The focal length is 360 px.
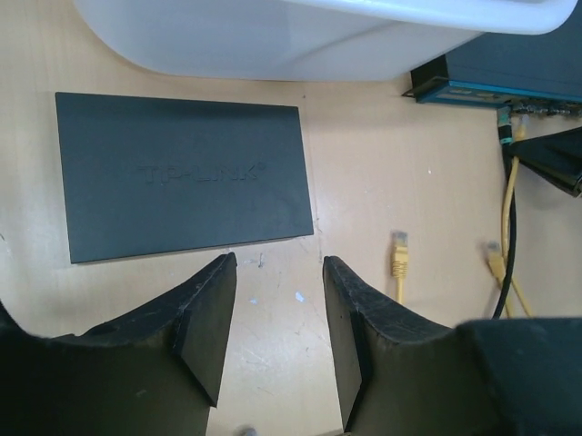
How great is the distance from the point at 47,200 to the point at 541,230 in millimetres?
512

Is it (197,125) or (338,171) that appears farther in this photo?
(338,171)

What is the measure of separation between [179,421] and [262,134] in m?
0.21

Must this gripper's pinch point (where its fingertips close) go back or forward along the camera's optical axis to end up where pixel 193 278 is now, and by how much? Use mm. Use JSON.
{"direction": "back", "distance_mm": 35}

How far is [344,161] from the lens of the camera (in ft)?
1.04

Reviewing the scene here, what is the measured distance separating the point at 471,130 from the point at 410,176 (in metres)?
0.12

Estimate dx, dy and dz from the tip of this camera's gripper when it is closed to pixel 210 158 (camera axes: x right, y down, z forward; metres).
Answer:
(-0.050, -0.059, 0.088)

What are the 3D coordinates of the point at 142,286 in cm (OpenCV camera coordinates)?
(-9.9, 4.2, 23.2)

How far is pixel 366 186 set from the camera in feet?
1.06

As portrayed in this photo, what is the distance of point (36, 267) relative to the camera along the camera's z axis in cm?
20.8

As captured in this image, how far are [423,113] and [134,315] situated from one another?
1.179 ft

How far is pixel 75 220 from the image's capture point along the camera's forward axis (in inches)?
7.80

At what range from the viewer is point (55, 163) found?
0.716 feet

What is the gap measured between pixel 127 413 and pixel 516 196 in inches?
18.65

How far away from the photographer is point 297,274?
28.4 cm

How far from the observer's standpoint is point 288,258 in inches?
11.11

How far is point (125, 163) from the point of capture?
213mm

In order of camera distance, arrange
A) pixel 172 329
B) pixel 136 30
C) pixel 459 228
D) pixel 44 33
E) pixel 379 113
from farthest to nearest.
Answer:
1. pixel 459 228
2. pixel 379 113
3. pixel 44 33
4. pixel 136 30
5. pixel 172 329

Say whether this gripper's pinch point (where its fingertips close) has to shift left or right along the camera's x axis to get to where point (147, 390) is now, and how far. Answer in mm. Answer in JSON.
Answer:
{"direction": "left", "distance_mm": 20}

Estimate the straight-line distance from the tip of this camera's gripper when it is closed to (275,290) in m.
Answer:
0.13

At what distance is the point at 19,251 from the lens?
0.20m

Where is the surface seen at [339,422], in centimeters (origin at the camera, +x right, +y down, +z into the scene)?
(3.7, 16.2, 28.6)

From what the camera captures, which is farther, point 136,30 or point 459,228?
point 459,228

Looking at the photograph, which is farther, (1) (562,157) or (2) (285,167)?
(1) (562,157)

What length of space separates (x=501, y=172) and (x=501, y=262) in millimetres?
108

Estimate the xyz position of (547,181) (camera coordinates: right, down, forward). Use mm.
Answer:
(298, -49, 412)

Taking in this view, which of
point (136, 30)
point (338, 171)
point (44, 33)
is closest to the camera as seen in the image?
point (136, 30)
